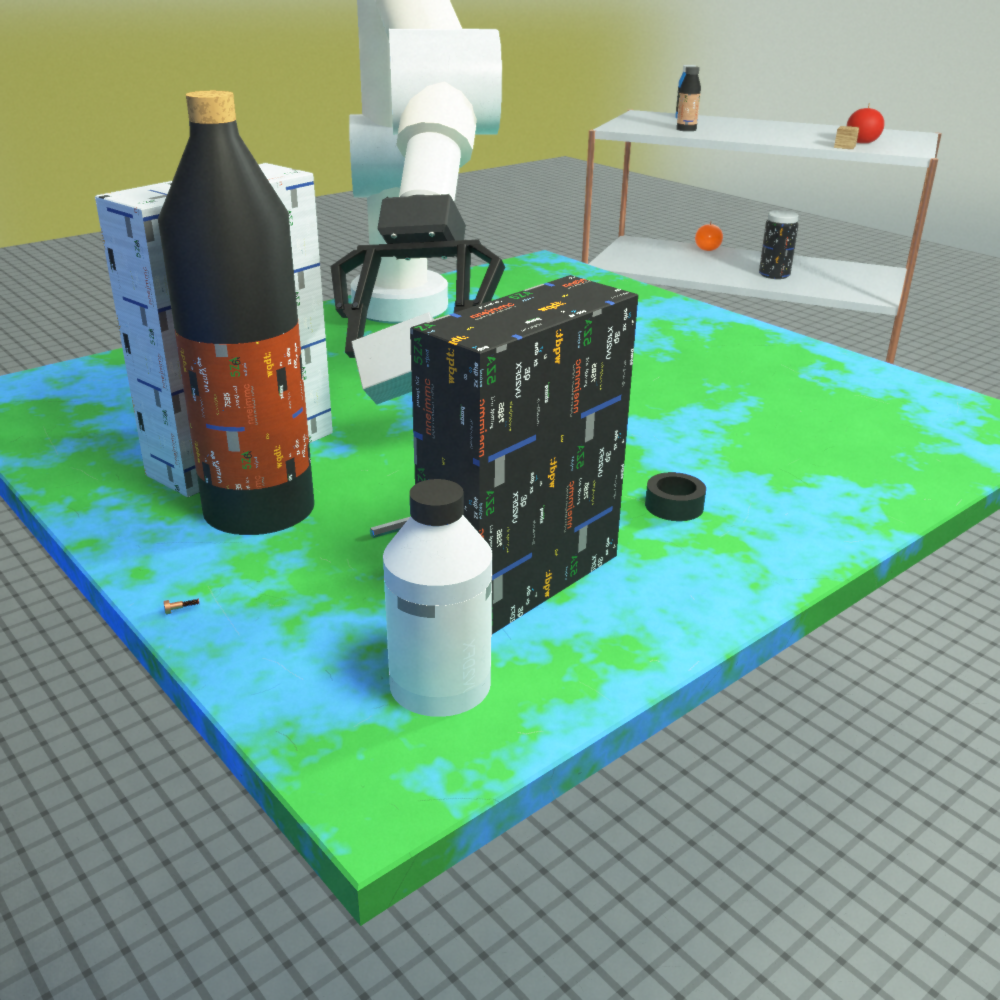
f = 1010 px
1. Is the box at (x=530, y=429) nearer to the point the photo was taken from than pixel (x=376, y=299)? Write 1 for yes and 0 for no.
1
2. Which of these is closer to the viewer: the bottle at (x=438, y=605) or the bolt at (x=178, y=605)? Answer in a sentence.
The closer one is the bottle.
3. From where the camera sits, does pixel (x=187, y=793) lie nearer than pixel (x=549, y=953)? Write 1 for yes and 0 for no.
0
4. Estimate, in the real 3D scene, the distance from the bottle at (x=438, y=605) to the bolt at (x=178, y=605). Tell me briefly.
Roughly 22.2 cm in a straight line.
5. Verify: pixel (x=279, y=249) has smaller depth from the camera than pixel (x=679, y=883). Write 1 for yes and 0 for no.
1
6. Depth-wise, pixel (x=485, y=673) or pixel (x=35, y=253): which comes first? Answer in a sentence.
The nearer one is pixel (x=485, y=673).
